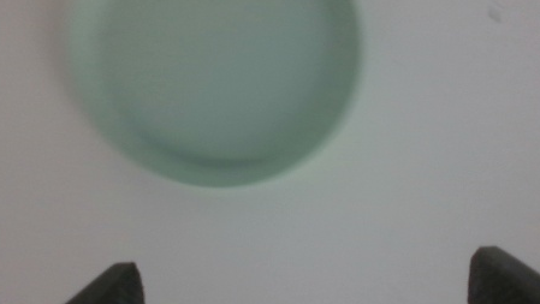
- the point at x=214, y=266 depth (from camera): 34.4 centimetres
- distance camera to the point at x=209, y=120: 35.8 centimetres
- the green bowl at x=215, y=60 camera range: 36.5 centimetres
